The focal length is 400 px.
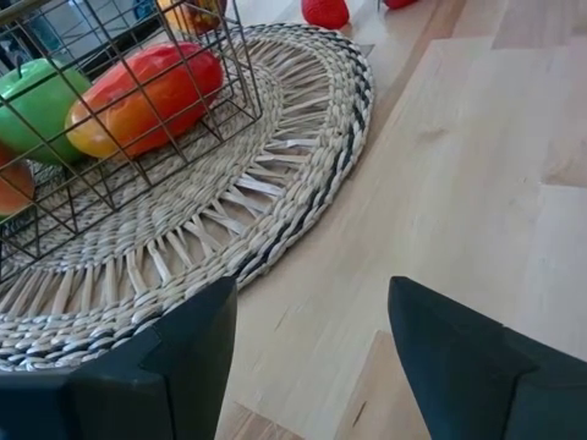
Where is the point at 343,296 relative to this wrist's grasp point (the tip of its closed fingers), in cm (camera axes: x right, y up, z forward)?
(1.5, -1.2, 5.8)

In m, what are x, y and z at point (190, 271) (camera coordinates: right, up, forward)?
(-0.052, -0.026, 0.195)

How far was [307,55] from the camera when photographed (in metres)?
0.314

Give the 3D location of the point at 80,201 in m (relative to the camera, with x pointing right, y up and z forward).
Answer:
(-0.152, 0.014, 0.276)

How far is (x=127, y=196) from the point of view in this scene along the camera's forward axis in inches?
10.36

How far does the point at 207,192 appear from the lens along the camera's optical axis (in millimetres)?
238

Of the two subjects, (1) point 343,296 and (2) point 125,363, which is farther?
(1) point 343,296

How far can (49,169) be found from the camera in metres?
0.319

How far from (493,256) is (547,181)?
49 millimetres

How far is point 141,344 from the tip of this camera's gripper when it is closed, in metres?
0.053

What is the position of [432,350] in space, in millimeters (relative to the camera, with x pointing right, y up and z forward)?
(29, -27, 82)

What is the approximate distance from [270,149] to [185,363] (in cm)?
19.6

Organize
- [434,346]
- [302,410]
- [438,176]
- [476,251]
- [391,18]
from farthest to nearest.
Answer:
[391,18] → [438,176] → [476,251] → [302,410] → [434,346]

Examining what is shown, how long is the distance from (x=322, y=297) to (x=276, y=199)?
0.210ft

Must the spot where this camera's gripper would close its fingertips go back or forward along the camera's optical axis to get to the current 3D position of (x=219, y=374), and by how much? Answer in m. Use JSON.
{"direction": "back", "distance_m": 0.023}

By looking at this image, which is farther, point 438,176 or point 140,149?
point 140,149

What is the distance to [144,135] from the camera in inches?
10.29

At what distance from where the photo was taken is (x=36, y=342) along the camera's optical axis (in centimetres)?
18.7

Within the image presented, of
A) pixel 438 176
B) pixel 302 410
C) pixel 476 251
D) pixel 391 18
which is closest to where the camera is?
pixel 302 410

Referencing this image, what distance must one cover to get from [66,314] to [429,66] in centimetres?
26.8

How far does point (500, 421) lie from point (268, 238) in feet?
0.464

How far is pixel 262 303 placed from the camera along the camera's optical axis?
0.176 meters

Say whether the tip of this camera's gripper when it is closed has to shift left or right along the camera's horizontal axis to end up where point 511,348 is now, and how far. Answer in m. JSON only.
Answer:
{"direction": "right", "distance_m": 0.031}

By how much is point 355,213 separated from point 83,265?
15.7 cm

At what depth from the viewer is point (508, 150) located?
0.198 metres

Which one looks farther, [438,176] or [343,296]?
[438,176]

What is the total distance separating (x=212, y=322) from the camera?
0.079 m
